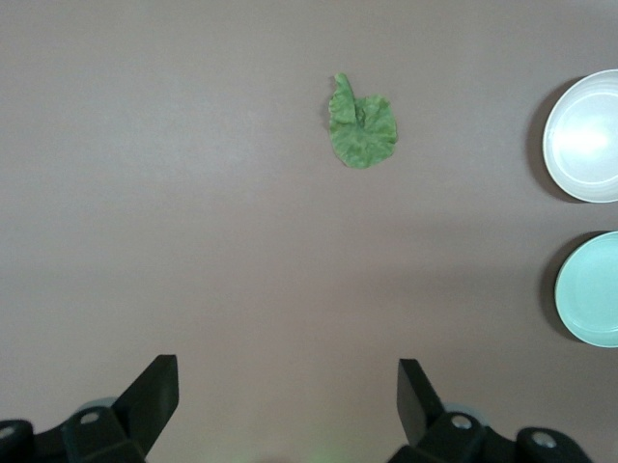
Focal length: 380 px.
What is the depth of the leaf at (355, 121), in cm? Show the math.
True size ≈ 10.0 cm
Edges: (330, 121), (394, 121)
Size in pixels = 394 - 330 = 64 px
Depth = focal length × true size / size in pixels = 380 × 10.0 / 64 = 59.4 cm
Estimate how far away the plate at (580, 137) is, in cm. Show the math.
True size ≈ 18.0 cm
Edges: (580, 81), (580, 199)
Size in pixels = 199 - 81 = 118 px
Depth = focal length × true size / size in pixels = 380 × 18.0 / 118 = 58.0 cm
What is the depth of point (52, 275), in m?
0.639
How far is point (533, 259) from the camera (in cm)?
62.3
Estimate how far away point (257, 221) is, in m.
0.620
